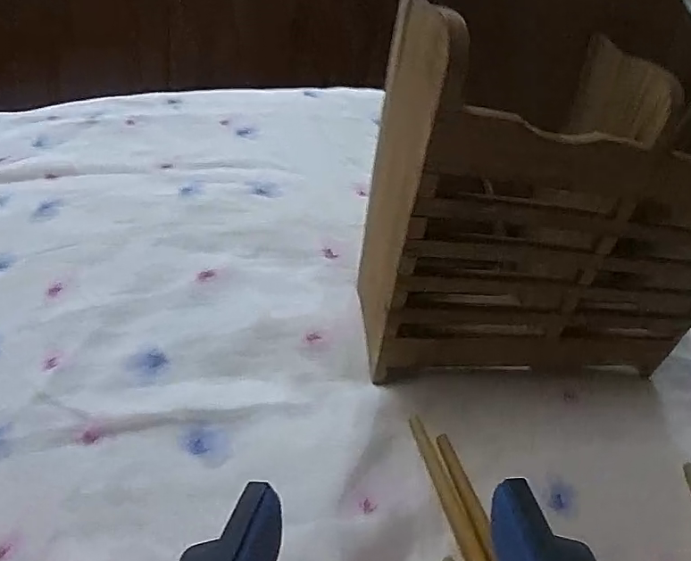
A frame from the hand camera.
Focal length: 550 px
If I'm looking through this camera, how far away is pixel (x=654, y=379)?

It's roughly 10.9 in from the lens.

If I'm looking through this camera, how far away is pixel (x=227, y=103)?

It's roughly 15.7 in from the lens.

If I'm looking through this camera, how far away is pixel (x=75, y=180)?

It's roughly 12.6 in from the lens.

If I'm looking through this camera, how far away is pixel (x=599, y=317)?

It's roughly 9.5 in from the lens.

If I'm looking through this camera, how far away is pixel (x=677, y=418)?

It's roughly 10.2 in from the lens.

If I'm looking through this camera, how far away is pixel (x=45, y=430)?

It's roughly 8.1 in from the lens.

